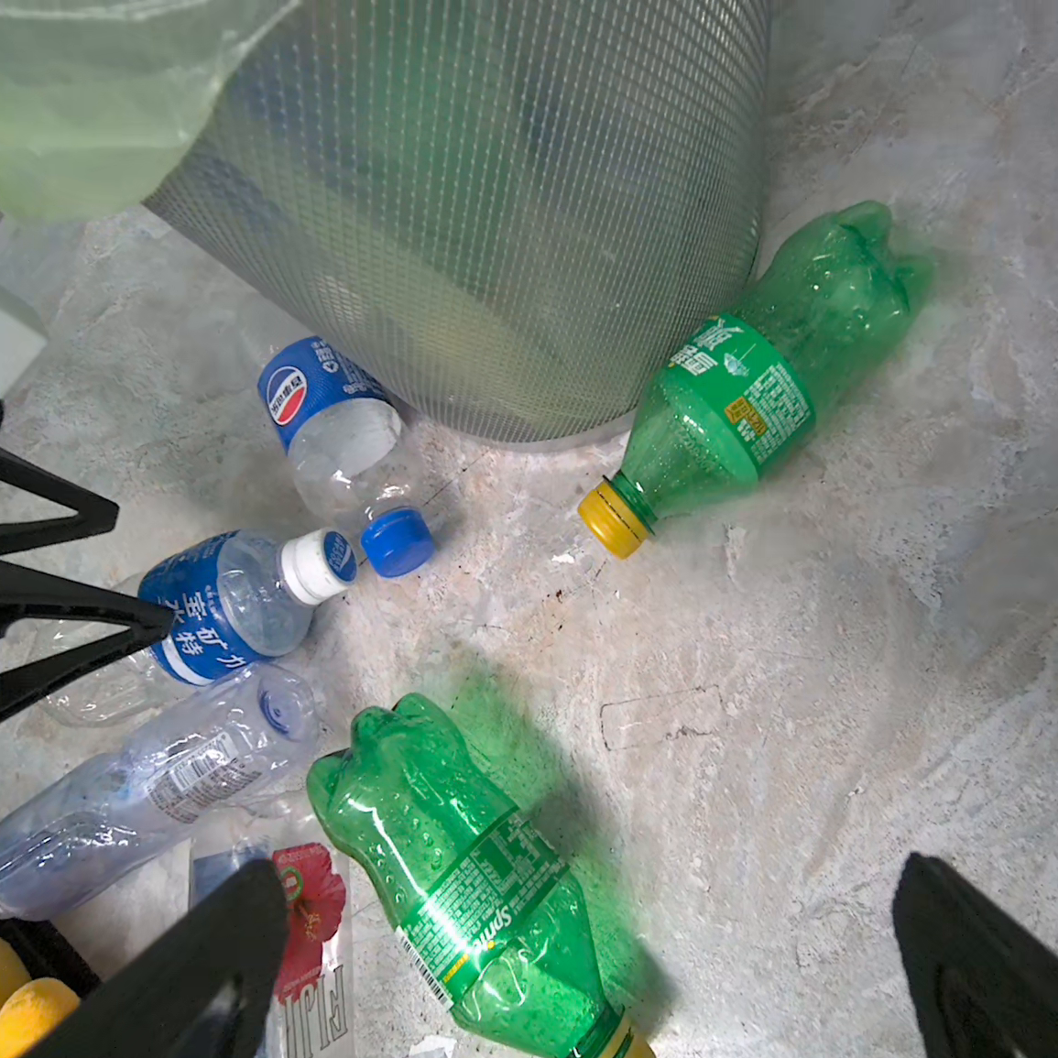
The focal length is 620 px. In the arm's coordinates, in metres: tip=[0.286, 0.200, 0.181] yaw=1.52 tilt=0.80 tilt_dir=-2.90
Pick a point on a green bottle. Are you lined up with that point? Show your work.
Green bottle: at (814, 326)
Spot straight below the gripper: (697, 793)
Offset right in the image ≈ 0.059 m
Offset up in the image ≈ 0.170 m
Image right, in the arm's axes = (cos(yaw), sin(yaw)) = (cos(1.52), sin(1.52)) = (0.051, 0.999)
Image up, in the arm's axes = (-sin(yaw), cos(yaw)) = (-0.999, 0.051)
Move = offset right × image right + offset up × image up = 0.059 × (0.051, 0.999) + 0.170 × (-0.999, 0.051) = (-0.167, 0.068) m
Target = tip + move = (0.286, 0.200) + (-0.167, 0.068) = (0.119, 0.268) m
Distance to move = √((-0.167)² + 0.068²) = 0.180 m
Lined up (within 0.02 m)? 0.180 ≥ 0.02, so no
